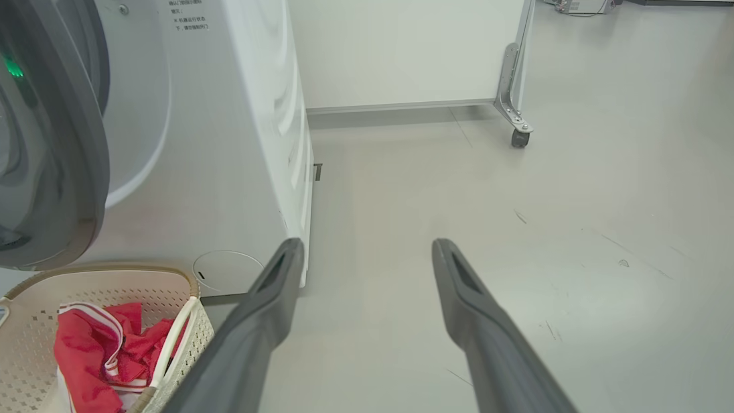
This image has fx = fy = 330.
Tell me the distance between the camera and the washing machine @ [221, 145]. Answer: Somewhere near 13.6 inches.
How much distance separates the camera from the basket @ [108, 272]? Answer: Close to 16.9 inches.
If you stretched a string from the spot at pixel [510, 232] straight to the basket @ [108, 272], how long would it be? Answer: I get 26.8 inches.
